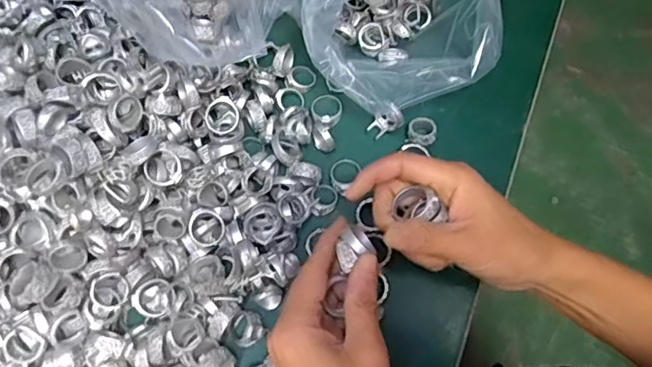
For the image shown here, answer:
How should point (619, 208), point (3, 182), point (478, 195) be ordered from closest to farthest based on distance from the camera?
point (478, 195) < point (3, 182) < point (619, 208)

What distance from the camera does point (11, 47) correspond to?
1.248 feet

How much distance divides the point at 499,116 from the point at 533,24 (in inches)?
4.09

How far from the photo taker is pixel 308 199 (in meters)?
0.404

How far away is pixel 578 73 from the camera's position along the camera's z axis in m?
1.292

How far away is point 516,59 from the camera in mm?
440

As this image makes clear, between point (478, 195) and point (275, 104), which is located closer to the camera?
point (478, 195)

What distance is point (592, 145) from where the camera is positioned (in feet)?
3.742

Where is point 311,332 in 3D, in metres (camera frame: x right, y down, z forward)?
(-0.007, 0.074, 0.279)

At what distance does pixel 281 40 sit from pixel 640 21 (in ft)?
4.416

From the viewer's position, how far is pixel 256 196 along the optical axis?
0.397 meters

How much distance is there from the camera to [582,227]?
1.106m

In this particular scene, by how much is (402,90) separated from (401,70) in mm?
21

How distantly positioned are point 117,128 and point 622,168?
108.1cm

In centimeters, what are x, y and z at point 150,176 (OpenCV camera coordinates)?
(-12.5, -0.6, 38.3)

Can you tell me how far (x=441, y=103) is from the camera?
42.9 centimetres

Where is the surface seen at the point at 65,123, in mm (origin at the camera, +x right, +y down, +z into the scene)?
(-180, -43, 370)

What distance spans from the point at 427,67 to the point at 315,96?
0.095 m

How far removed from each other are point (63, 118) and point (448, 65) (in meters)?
0.288

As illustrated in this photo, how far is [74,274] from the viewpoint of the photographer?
368 millimetres

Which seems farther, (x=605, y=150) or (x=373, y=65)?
(x=605, y=150)

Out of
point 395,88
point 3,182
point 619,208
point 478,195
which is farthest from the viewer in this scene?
point 619,208

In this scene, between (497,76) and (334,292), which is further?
(497,76)
